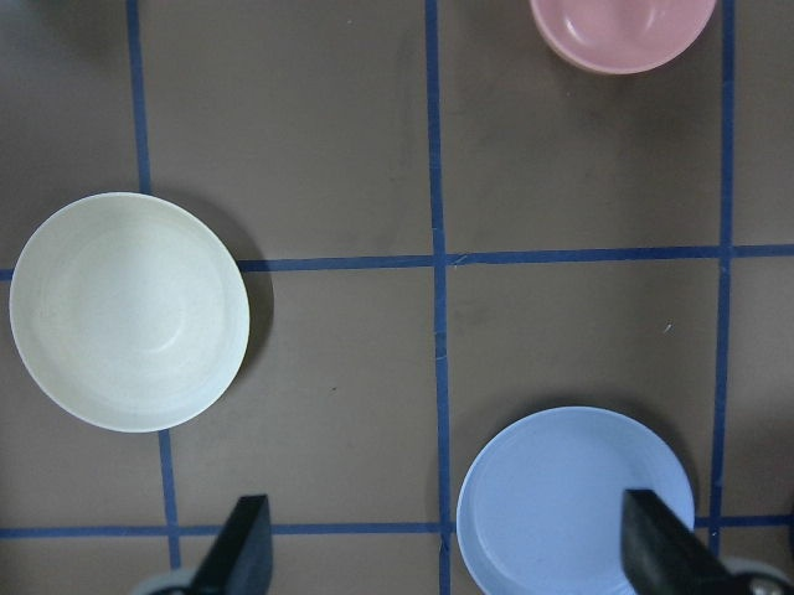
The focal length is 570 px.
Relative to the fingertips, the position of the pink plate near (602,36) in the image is higher.
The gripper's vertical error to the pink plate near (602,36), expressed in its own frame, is 23.8 centimetres up.
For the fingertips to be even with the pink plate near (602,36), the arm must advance 31.8 centimetres.
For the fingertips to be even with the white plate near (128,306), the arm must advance 33.6 centimetres.
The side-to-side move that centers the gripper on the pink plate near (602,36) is 14.8 centimetres right.
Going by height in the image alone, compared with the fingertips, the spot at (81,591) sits lower.
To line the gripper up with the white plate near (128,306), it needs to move 24.6 centimetres left.
